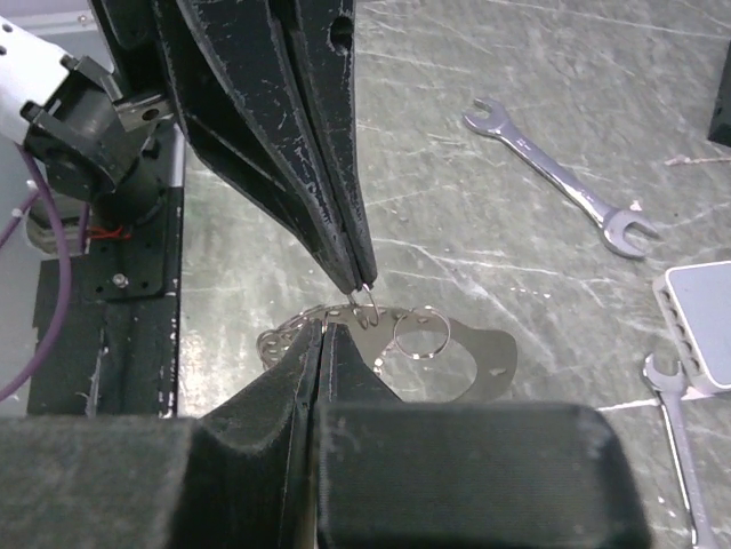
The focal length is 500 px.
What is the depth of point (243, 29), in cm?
11.5
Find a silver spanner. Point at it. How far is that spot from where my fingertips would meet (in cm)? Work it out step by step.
Where the fingertips would meet: pixel (327, 334), depth ~ 14.9 cm
Silver spanner: pixel (615, 220), depth ~ 45.7 cm
Ahead = object depth - fingertip depth = 45.7 - 14.9 = 30.8 cm
Right of the fingertips ~ 25.4 cm
Down from the fingertips ~ -6.7 cm
Distance = sqrt(ahead**2 + right**2 + down**2) = sqrt(30.8**2 + 25.4**2 + (-6.7)**2) = 40.5 cm
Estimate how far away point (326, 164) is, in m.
0.143
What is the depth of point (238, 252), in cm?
45.9
